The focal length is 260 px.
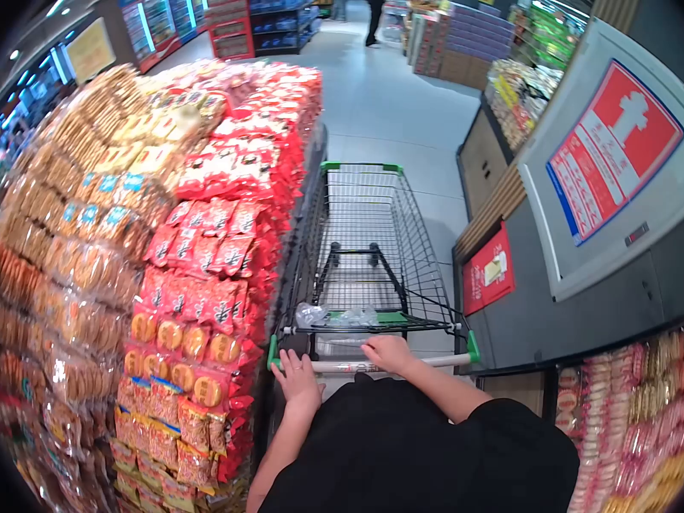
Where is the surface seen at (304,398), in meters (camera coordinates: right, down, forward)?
(-0.081, 0.295, 0.485)

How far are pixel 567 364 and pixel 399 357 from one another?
0.774 m

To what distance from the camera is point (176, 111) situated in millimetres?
523

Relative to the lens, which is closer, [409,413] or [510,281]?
[409,413]

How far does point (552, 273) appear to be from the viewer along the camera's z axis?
66.3cm

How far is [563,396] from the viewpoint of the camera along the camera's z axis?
62.3 cm

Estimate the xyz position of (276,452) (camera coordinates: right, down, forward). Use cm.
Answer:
(-13.1, 37.5, 38.9)

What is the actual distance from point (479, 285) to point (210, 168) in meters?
1.361

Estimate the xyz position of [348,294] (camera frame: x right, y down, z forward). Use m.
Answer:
(0.034, 0.199, 1.350)

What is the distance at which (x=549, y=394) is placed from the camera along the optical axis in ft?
2.295

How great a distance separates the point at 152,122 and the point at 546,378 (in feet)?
5.351

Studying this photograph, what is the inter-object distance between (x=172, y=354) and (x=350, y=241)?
1.237 meters

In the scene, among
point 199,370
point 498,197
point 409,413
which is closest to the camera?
point 199,370

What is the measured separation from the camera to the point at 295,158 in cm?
74.2

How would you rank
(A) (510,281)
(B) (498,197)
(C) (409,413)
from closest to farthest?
(C) (409,413)
(A) (510,281)
(B) (498,197)

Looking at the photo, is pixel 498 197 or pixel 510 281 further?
pixel 498 197

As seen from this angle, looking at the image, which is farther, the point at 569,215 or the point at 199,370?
the point at 569,215

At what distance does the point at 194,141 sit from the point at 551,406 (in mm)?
1546

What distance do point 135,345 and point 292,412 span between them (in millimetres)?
357

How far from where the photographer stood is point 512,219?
978mm

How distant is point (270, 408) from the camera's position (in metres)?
0.724

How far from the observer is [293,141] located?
0.712 meters

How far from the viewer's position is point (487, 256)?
1.252 meters
